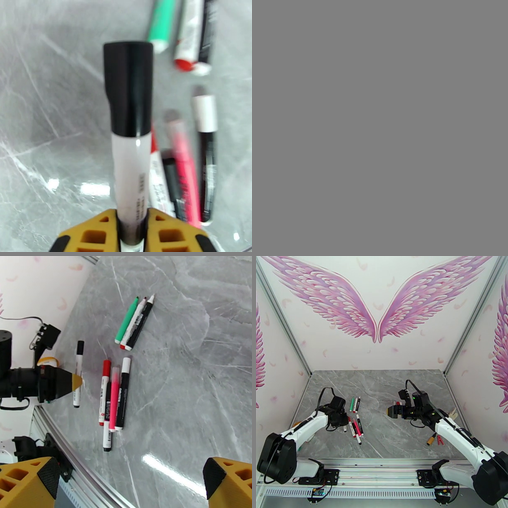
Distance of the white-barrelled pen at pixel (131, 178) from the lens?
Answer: Roughly 0.062 m.
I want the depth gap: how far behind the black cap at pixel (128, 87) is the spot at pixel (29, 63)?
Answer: by 0.069 m
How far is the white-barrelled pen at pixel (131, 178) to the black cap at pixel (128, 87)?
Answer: Straight line: 0.032 m.
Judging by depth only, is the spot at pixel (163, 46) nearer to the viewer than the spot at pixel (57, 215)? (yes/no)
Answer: Yes
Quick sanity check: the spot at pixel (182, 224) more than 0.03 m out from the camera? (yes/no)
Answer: Yes
